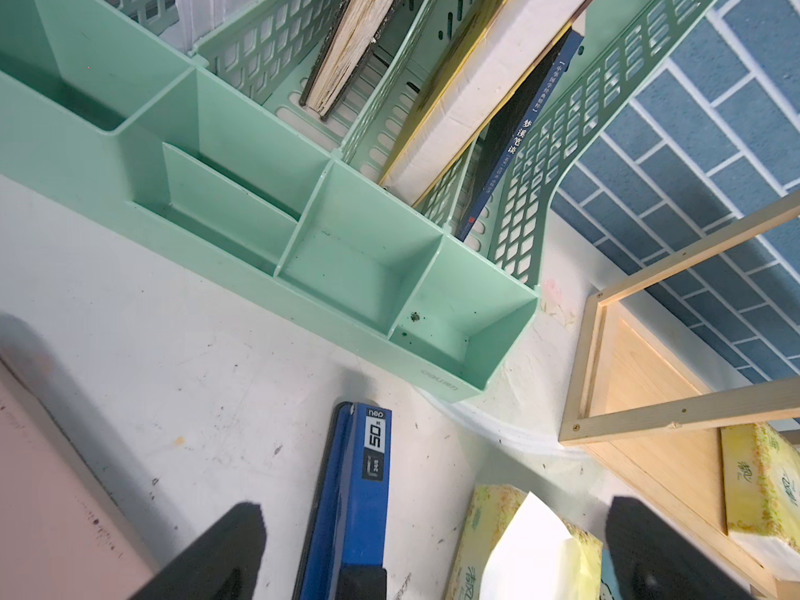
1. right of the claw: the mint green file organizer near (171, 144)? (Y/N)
N
